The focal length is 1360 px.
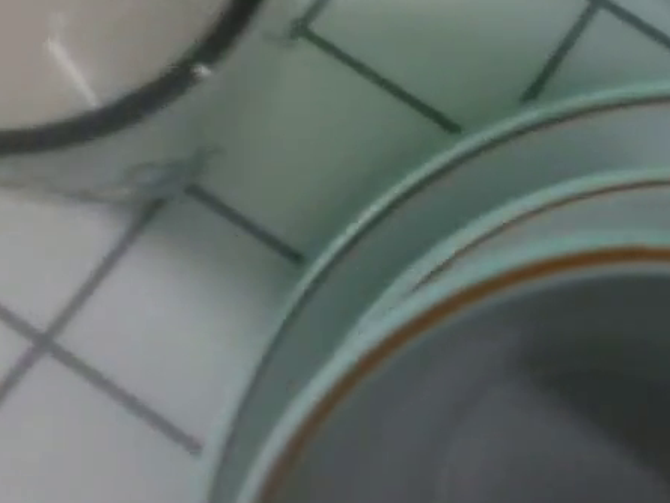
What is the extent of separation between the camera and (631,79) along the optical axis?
0.272 m

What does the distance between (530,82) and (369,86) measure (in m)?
0.033

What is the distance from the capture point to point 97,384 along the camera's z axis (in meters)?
0.268

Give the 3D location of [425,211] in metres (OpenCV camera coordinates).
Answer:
(0.017, -0.007, 0.253)

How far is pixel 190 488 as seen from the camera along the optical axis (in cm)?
26.0

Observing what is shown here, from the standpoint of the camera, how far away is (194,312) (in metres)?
0.270

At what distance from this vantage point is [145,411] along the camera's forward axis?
26.6 centimetres

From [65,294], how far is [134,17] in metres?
0.055

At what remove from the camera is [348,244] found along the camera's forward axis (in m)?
0.251

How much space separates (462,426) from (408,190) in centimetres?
4.5

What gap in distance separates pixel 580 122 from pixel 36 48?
102mm

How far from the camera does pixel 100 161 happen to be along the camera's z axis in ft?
0.704

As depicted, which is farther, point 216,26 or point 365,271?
point 365,271

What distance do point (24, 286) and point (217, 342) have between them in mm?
39

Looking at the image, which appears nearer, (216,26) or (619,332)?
(216,26)

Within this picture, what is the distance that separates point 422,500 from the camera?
24.6 cm

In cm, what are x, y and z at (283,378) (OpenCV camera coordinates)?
(-0.9, 2.3, 24.8)

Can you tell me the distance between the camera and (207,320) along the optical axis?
26.9cm

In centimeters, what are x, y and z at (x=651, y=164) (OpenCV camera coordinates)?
(5.9, -1.6, 25.0)

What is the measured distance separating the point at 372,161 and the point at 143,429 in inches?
2.65
